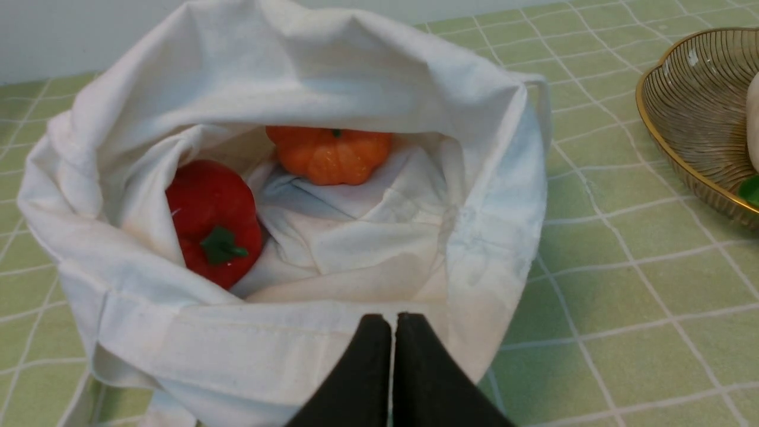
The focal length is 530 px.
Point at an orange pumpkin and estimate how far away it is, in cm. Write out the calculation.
Position in the image: (329, 155)
Opposite edges: (276, 154), (387, 160)
Size in the image = sqrt((387 - 276)^2 + (160 - 154)^2) = 111 px
Actual size ≈ 6.1 cm
Depth = focal length * actual size / size in the image = 530 * 6.1 / 111 = 29.1 cm
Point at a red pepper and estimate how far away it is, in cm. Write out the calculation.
Position in the image: (213, 219)
Opposite edges: (199, 159), (233, 285)
Size in the image = sqrt((233 - 199)^2 + (285 - 159)^2) = 131 px
Actual size ≈ 7.1 cm
Depth = focal length * actual size / size in the image = 530 * 7.1 / 131 = 28.7 cm
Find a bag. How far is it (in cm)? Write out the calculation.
Position in the image: (497, 178)
Opposite edges: (22, 213), (544, 213)
Size in the image = 544 - 22 = 522 px
Actual size ≈ 19.6 cm
Depth = focal length * actual size / size in the image = 530 * 19.6 / 522 = 19.9 cm
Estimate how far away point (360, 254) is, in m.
0.29
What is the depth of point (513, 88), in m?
0.20
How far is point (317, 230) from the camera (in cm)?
29.9
